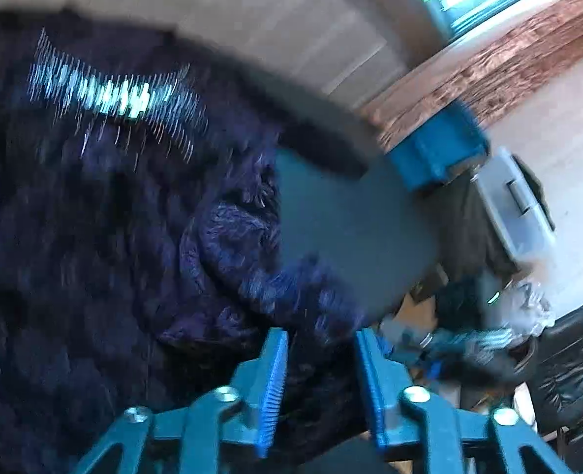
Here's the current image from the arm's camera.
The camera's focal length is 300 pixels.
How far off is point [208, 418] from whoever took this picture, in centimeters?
6.5 centimeters or so.
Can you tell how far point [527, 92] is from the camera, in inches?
Somewhere near 39.2 inches.
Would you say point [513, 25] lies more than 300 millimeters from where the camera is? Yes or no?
yes
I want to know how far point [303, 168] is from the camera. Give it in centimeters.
47.5 centimeters, roughly.
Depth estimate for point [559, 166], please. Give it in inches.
Close to 40.3 inches.
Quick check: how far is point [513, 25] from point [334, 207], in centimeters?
~99.1 centimeters
